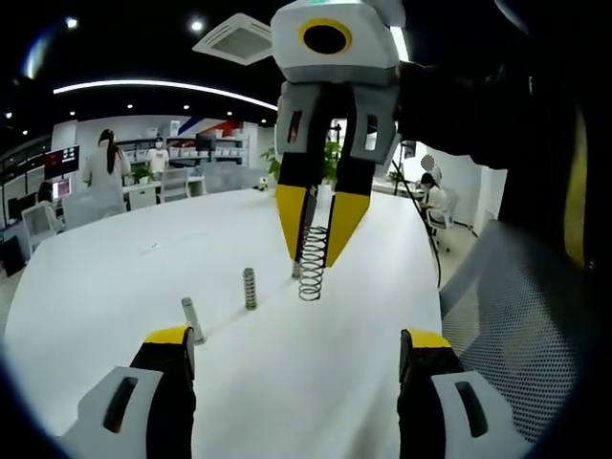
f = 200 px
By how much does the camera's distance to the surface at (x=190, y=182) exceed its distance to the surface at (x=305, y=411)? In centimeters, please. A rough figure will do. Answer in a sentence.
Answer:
In this image, the surface at (x=190, y=182) is behind the surface at (x=305, y=411) by roughly 267cm.
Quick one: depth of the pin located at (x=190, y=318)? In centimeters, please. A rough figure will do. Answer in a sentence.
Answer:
The pin located at (x=190, y=318) sits 17cm from the camera.
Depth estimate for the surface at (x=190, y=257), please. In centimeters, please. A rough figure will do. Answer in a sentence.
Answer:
The range from the camera to the surface at (x=190, y=257) is 37cm.
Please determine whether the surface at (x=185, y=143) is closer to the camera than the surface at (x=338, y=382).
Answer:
nope
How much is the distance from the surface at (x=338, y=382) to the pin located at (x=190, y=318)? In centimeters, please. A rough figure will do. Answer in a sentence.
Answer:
The straight-line distance between the surface at (x=338, y=382) and the pin located at (x=190, y=318) is 16cm.
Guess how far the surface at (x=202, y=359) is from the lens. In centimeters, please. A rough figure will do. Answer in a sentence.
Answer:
The camera sees the surface at (x=202, y=359) at a depth of 16cm.
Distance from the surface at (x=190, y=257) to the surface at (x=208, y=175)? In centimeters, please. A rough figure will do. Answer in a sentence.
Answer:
Between the surface at (x=208, y=175) and the surface at (x=190, y=257), the distance is 213cm.
